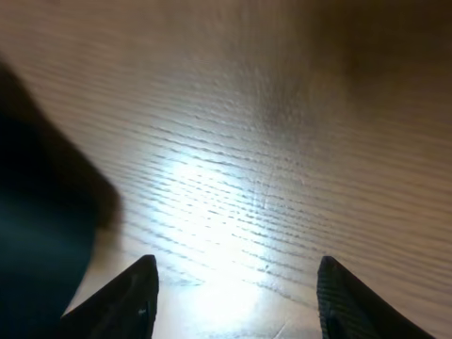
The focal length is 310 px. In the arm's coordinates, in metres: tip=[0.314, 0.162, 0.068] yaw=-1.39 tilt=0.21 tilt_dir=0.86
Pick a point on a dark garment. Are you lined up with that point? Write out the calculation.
Dark garment: pixel (5, 207)
Where the gripper would land: (257, 195)
Error right in the image: about -0.141 m
Error up in the image: about -0.009 m
Image right, in the arm's axes = (cos(yaw), sin(yaw)) = (cos(-1.39), sin(-1.39)) = (0.180, -0.984)
Image up, in the arm's axes = (-sin(yaw), cos(yaw)) = (0.984, 0.180)
Move = error right * image right + error up * image up = -0.141 * (0.180, -0.984) + (-0.009) * (0.984, 0.180) = (-0.034, 0.137) m
New position = tip + move = (0.314, 0.162) + (-0.034, 0.137) = (0.280, 0.299) m
Length of the move = sqrt((-0.034)^2 + 0.137^2) = 0.141 m
Lined up (within 0.02 m)? 0.141 >= 0.02, so no
